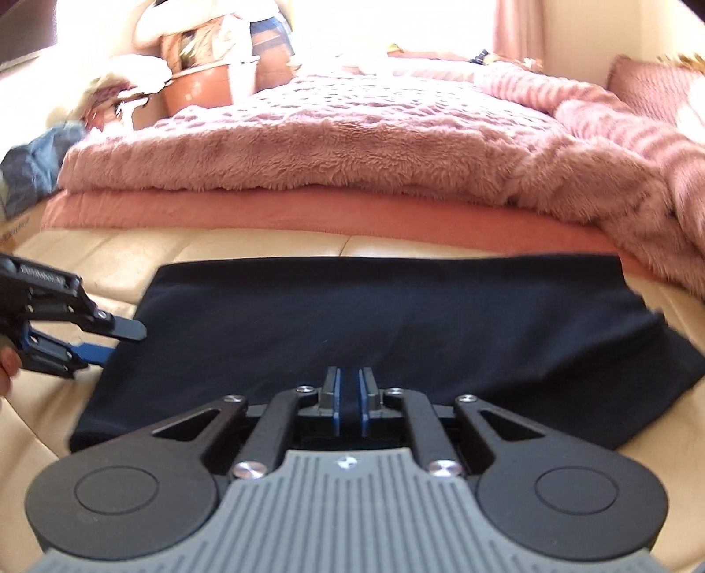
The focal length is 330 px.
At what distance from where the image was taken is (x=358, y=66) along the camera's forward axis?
1773 millimetres

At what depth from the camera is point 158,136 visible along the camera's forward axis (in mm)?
486

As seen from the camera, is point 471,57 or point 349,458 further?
point 471,57

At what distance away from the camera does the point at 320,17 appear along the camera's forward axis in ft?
5.718

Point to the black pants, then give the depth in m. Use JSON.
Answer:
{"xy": [388, 326], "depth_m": 0.215}

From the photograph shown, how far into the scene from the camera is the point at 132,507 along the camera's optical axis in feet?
0.133

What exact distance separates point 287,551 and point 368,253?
0.329 metres

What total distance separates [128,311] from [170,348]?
147mm

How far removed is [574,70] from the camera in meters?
1.348

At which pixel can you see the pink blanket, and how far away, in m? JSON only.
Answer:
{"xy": [353, 150], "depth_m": 0.405}

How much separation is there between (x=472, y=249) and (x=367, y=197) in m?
0.157

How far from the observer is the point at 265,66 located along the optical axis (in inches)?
72.22

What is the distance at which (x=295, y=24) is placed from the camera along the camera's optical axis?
1.716 meters

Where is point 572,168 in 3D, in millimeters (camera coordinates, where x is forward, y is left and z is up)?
(327, -285, 161)

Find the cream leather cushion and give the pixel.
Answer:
(659, 448)

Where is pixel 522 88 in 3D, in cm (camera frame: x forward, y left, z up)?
(107.0, -74.7, 88.8)

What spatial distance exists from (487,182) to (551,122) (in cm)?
78.9

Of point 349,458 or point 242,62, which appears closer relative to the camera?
point 349,458

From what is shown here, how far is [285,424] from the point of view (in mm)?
77

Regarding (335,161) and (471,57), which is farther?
(471,57)
